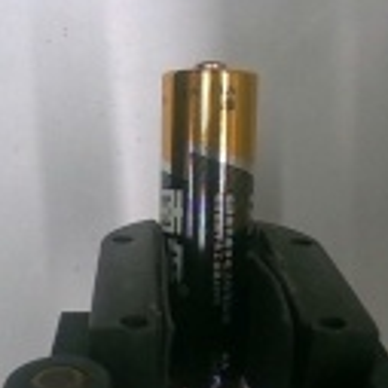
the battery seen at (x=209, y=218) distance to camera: 8.7 cm
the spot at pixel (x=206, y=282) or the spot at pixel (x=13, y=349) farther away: The spot at pixel (x=13, y=349)
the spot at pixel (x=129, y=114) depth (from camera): 14.3 cm
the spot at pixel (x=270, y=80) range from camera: 14.7 cm
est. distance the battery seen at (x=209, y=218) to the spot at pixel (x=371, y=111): 7.7 cm
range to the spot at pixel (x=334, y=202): 15.2 cm
